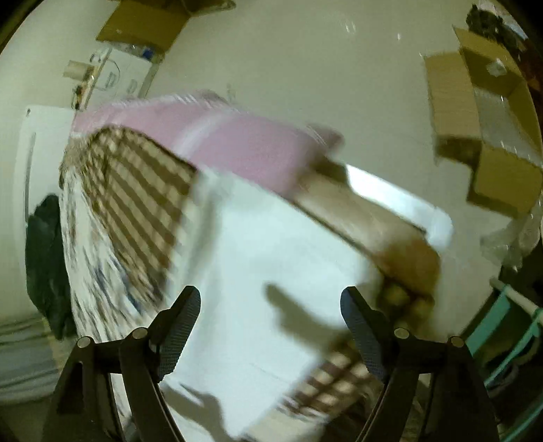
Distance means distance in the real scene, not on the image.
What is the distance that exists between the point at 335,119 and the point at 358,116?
82 millimetres

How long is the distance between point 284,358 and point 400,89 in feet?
2.65

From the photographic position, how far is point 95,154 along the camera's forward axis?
0.39m

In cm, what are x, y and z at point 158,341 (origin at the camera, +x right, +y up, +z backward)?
(-4.4, -4.7, -6.6)

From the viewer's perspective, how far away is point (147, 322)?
0.29 meters

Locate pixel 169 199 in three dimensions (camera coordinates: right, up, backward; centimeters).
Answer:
(-12.6, 2.8, -24.5)

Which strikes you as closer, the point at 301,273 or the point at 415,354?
the point at 415,354

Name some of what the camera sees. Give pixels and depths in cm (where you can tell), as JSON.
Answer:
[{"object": "white pants", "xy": [271, 260], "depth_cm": 19.7}, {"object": "pink cloth", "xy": [236, 140], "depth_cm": 22.3}, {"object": "cardboard box", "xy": [481, 133]}, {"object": "pale floor", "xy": [306, 46], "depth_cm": 69.3}, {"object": "checked bedspread", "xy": [138, 204], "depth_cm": 28.1}]

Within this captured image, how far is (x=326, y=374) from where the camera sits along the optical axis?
6.72 inches

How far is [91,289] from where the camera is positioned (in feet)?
1.63

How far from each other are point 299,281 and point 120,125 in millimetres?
446

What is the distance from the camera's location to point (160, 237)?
0.838ft

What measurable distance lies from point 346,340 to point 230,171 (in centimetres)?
20.0

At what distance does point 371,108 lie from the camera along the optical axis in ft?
1.97

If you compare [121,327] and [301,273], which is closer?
[301,273]

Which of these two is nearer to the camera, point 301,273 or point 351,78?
point 301,273

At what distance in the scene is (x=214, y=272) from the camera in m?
0.23

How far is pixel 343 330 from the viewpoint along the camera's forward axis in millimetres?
167
